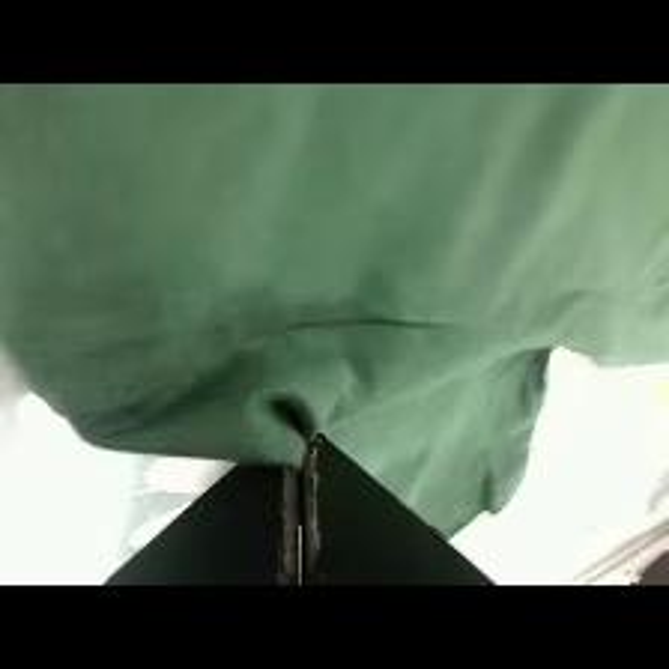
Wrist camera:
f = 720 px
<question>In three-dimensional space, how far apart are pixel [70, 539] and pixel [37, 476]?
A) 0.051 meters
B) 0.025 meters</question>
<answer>B</answer>
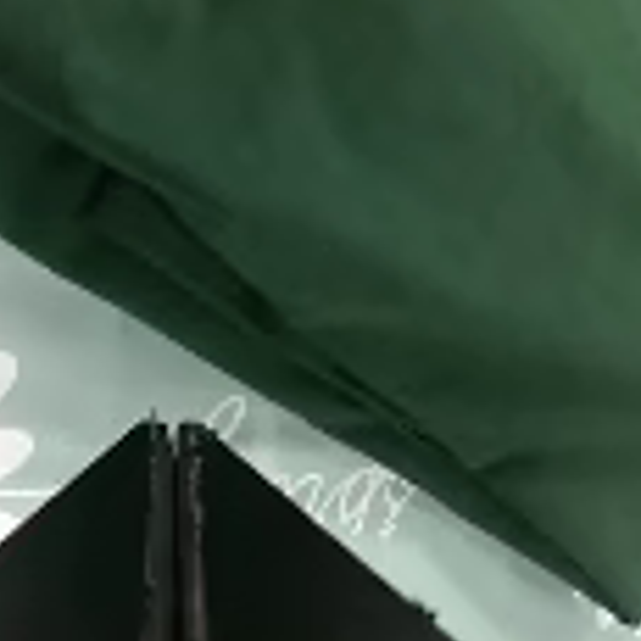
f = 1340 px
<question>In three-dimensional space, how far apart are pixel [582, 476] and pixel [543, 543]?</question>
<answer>0.023 meters.</answer>
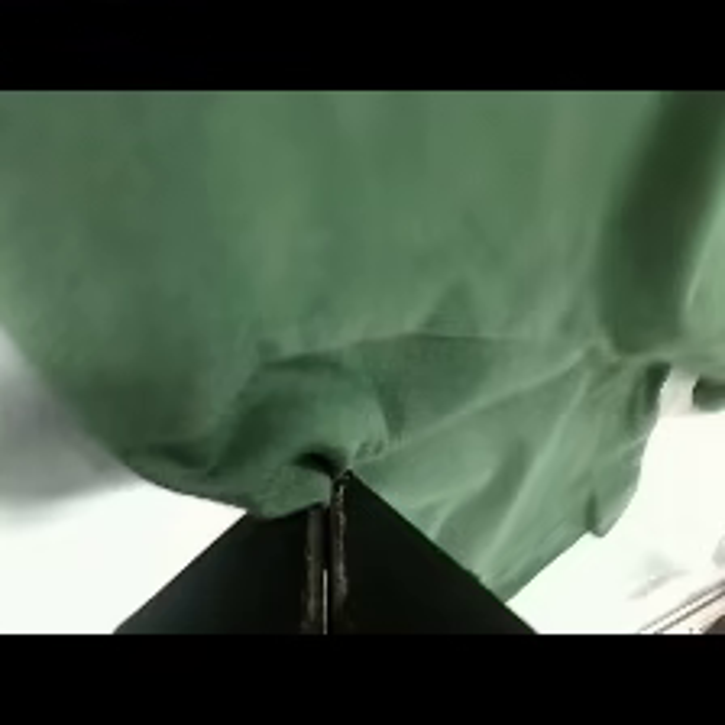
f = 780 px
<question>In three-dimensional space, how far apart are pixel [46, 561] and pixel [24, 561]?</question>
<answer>0.005 meters.</answer>
